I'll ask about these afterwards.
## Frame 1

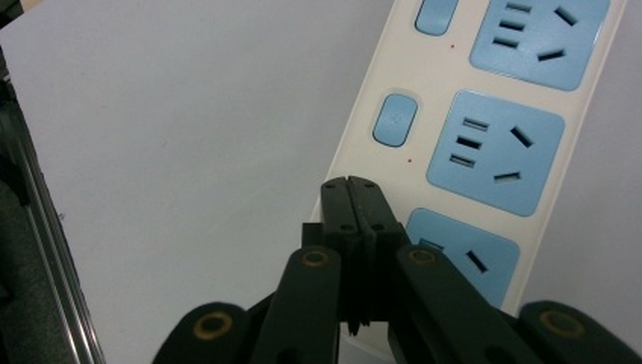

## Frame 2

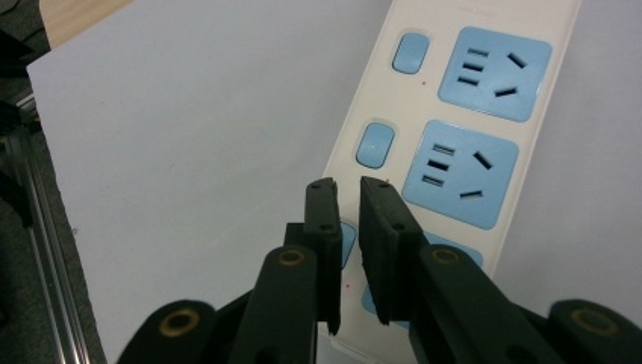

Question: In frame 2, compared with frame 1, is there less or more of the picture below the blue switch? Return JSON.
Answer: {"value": "more"}

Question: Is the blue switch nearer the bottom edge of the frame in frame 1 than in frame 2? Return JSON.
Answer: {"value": "yes"}

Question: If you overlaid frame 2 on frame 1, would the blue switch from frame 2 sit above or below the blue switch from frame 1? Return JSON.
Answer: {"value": "above"}

